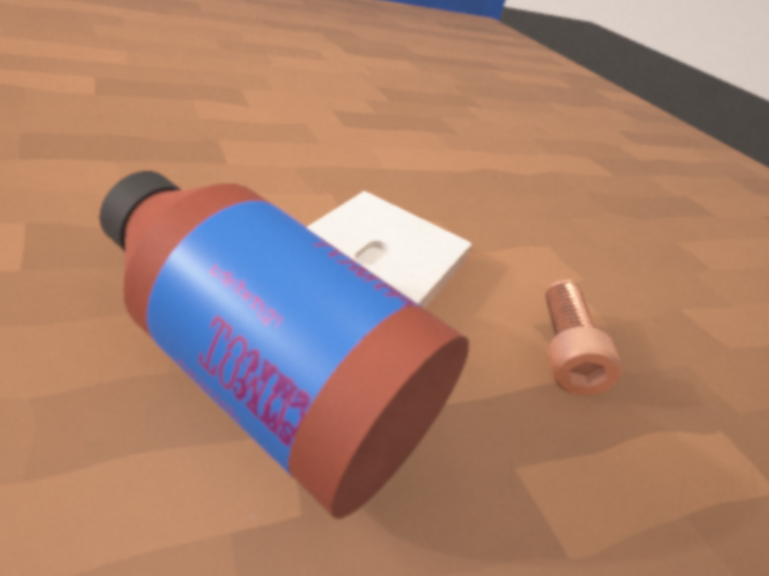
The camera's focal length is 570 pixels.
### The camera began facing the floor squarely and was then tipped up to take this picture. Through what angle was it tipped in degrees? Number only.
54

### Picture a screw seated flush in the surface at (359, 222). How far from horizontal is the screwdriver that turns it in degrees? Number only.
90

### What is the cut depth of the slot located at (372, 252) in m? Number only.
0.004

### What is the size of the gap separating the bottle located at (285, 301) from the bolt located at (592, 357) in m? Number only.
0.059

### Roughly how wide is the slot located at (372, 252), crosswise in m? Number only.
0.011

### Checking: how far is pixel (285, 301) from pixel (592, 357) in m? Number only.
0.127

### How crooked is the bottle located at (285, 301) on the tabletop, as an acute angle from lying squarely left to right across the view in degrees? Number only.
38

